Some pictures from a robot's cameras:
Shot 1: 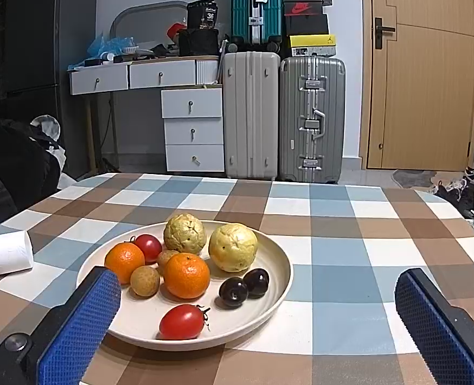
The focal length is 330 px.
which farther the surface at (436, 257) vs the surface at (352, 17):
the surface at (352, 17)
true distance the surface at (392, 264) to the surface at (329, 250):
0.08 m
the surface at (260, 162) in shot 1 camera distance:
1.97 m
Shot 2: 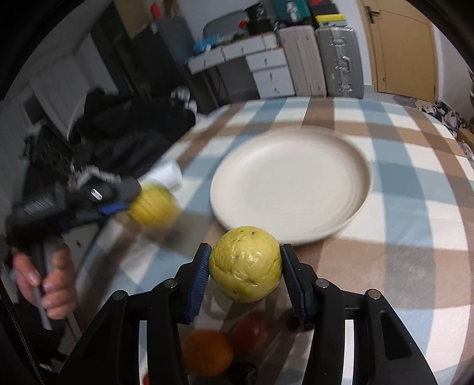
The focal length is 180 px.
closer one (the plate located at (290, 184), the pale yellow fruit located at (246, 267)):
the pale yellow fruit
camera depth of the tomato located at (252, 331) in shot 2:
0.12 m
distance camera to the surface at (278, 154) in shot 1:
1.97 m
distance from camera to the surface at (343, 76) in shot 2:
1.12 m
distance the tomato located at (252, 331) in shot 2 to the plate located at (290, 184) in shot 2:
0.18 m
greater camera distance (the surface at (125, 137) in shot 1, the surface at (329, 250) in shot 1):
the surface at (125, 137) in shot 1
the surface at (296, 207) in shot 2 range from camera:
0.21 m
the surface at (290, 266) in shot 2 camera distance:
0.09 m
